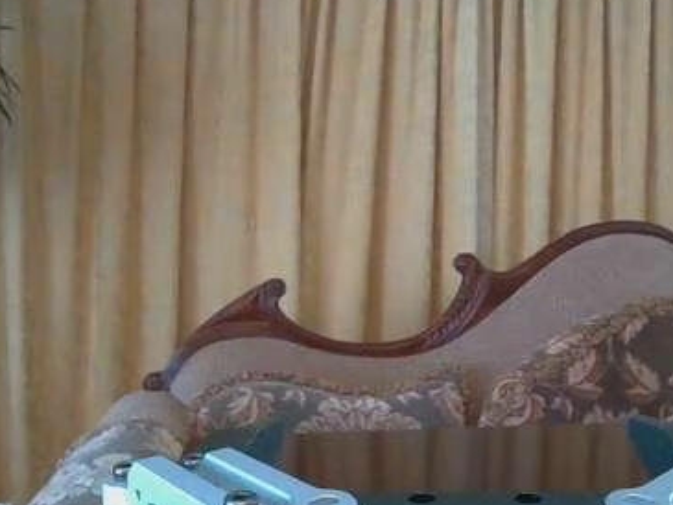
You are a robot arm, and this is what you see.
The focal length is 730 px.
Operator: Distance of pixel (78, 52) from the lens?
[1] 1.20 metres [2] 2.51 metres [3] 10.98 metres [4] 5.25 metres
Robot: [2] 2.51 metres
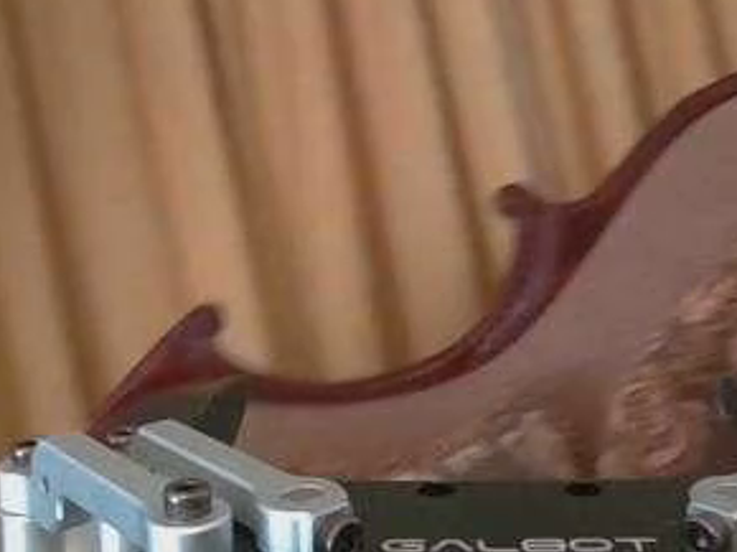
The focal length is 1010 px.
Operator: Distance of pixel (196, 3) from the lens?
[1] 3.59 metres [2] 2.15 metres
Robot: [2] 2.15 metres
